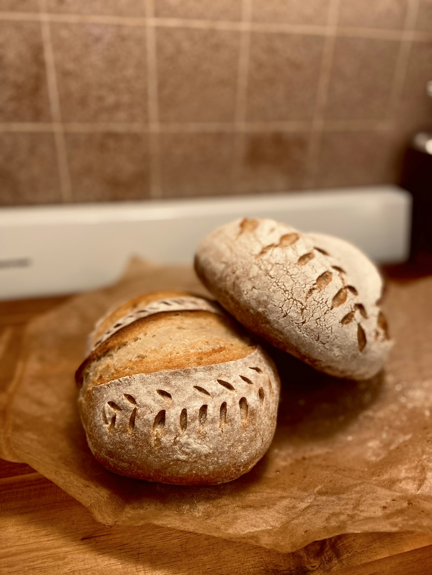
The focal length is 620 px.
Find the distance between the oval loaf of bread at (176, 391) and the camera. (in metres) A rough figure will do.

0.50 m

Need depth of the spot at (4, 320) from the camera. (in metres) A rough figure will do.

0.73 m

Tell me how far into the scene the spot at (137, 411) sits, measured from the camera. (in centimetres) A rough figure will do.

50 cm

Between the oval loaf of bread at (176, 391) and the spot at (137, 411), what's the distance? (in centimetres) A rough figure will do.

3 cm

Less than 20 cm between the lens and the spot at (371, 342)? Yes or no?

no

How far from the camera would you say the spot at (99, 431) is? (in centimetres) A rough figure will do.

51 cm

